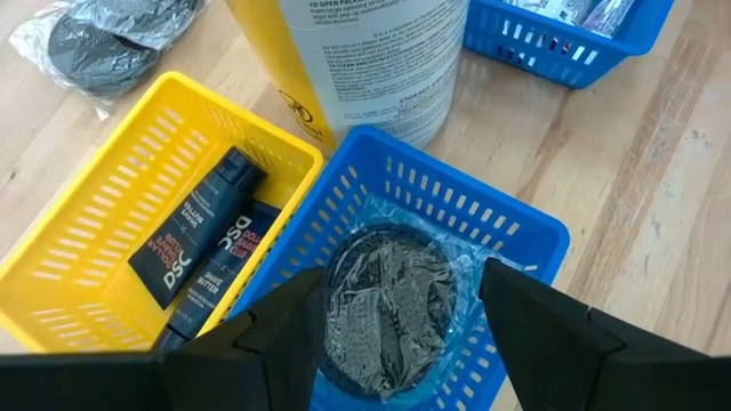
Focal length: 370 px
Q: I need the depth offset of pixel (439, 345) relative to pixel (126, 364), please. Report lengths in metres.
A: 0.155 meters
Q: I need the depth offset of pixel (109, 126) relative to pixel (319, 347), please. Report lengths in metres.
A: 0.179 meters
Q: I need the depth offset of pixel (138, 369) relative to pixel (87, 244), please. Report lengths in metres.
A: -0.176 meters
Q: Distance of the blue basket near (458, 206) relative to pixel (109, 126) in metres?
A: 0.259 meters
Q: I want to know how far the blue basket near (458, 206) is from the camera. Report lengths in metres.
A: 0.189 meters
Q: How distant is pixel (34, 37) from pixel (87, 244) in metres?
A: 0.213 meters
